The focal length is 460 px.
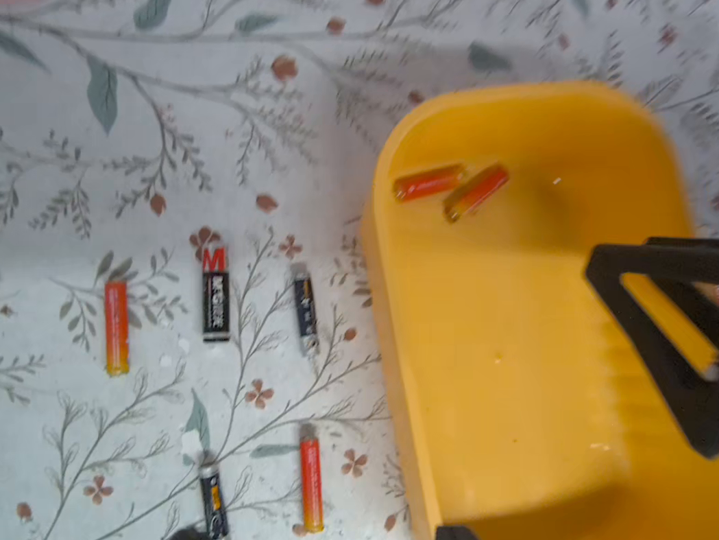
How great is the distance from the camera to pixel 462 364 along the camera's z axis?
258 millimetres

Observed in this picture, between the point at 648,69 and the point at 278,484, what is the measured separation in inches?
13.18

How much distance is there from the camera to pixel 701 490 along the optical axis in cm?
24.2

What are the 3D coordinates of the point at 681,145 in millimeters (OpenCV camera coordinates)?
(209, -75, 317)

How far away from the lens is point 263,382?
240 mm

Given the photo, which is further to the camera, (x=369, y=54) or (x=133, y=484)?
(x=369, y=54)

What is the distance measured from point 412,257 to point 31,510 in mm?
221

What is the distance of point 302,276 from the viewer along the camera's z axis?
244 mm

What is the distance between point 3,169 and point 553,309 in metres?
0.30

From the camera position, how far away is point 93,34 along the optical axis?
0.24 m

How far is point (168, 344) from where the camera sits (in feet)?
0.76

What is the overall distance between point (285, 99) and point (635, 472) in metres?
0.28

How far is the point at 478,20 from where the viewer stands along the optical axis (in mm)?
296

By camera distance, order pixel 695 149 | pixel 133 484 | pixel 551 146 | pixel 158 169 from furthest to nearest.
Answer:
1. pixel 695 149
2. pixel 551 146
3. pixel 158 169
4. pixel 133 484

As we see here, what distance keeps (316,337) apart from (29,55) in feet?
0.65

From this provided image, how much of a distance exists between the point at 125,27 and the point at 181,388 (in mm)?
181

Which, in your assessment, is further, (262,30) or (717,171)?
(717,171)

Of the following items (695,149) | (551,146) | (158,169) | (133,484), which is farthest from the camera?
(695,149)

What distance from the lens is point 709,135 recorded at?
0.32 metres

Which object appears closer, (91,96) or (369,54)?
(91,96)

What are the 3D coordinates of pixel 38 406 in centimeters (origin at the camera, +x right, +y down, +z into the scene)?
(-15.5, 6.1, 21.1)

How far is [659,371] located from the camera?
17.1cm

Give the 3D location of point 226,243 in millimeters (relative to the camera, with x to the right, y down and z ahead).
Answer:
(-72, -13, 245)
